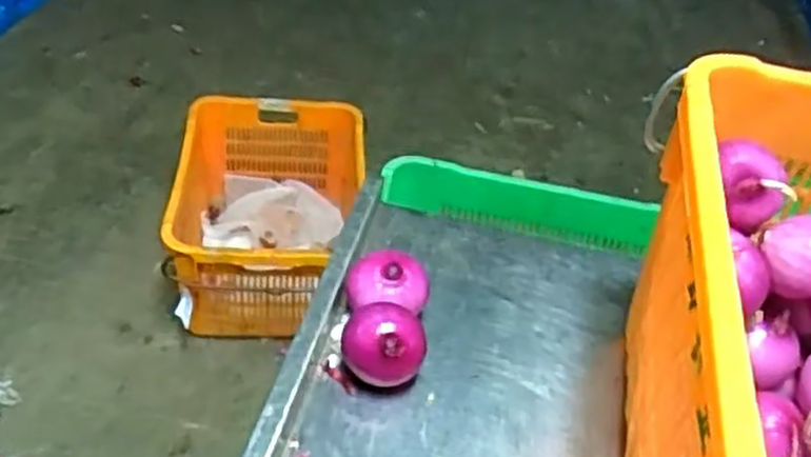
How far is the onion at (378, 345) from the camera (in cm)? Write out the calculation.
Edge pixels: (340, 345), (426, 345)
Physical span ~ 7.6 cm
Span in the image = 426 - 340 = 86 px
Focal length ~ 800 px
Depth = focal length * physical span / span in the image = 800 * 7.6 / 86 = 70.7 cm
